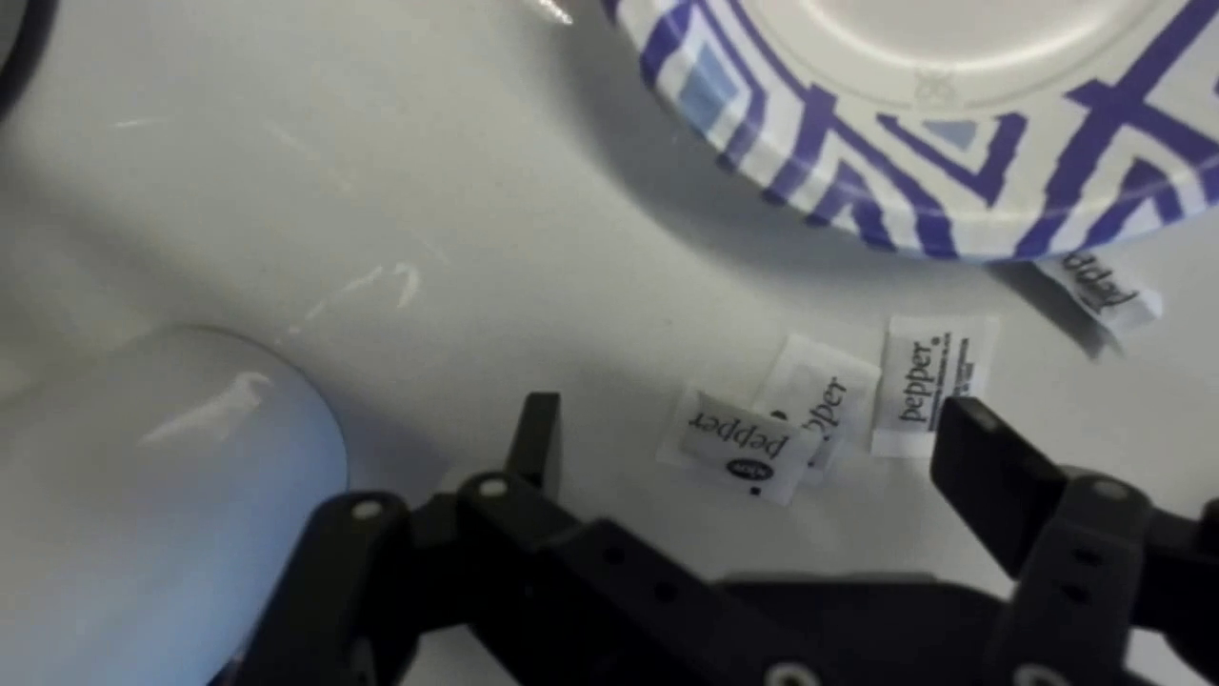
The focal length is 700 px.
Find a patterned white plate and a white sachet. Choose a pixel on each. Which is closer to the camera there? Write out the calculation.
Patterned white plate: at (975, 130), depth ≈ 14.0 cm
White sachet: at (937, 346), depth ≈ 17.1 cm
Compare the depths: 14.0 < 17.1
Closer to the camera: patterned white plate
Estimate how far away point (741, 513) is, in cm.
19.4
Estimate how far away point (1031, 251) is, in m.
0.13
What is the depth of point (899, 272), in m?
0.17
